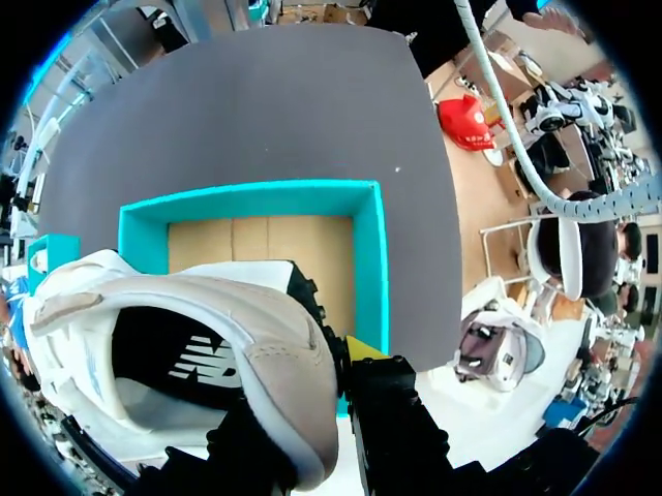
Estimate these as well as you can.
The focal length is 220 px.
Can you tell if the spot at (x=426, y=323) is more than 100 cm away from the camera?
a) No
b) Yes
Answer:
a
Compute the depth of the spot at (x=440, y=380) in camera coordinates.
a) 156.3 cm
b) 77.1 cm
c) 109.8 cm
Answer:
b
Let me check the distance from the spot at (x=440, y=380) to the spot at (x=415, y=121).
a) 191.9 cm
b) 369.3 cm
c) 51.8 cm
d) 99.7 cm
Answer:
d
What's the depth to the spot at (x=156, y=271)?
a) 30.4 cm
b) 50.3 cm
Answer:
a
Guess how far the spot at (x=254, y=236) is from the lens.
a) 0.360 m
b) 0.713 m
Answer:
a
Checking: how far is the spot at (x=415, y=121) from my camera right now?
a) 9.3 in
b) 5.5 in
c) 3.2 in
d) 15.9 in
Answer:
d
